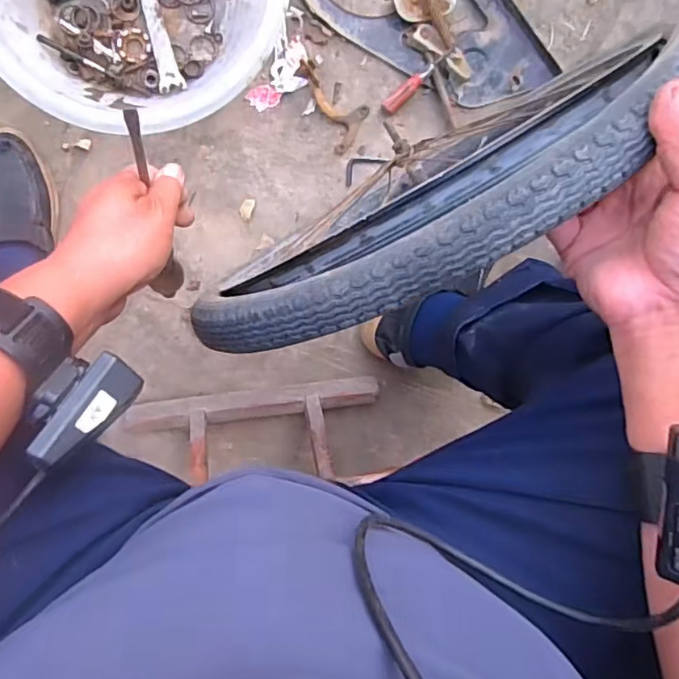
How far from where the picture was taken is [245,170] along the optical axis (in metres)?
0.70

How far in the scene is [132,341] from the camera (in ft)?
2.30

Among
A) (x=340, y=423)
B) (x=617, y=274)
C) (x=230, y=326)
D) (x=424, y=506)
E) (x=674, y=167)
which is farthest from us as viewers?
(x=340, y=423)

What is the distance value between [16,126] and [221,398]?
41.5 cm

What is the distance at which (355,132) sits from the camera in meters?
0.72

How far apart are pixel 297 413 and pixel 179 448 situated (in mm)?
157

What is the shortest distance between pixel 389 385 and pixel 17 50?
1.971 ft

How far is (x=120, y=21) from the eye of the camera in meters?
0.62

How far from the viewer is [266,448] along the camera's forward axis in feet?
2.58

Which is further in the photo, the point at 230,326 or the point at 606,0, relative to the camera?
the point at 606,0

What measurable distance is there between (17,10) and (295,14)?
1.042 feet

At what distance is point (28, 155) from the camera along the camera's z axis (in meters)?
0.62

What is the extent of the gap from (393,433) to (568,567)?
44.6 centimetres

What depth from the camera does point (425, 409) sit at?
803mm

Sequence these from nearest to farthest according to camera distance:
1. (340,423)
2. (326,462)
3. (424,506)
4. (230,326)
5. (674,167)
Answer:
(674,167) → (230,326) → (424,506) → (326,462) → (340,423)

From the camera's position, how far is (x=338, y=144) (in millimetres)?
723

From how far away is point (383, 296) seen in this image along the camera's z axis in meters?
0.32

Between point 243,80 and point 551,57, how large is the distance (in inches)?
16.45

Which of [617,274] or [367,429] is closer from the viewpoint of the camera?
[617,274]

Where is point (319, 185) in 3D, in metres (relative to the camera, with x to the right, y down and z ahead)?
(-0.027, -0.201, 0.730)

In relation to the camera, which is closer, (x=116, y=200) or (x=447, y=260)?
(x=447, y=260)

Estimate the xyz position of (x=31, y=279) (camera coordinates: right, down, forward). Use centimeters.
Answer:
(-17.2, -3.3, 30.9)

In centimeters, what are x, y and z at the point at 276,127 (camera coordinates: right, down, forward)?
(-8.1, -26.9, 70.3)
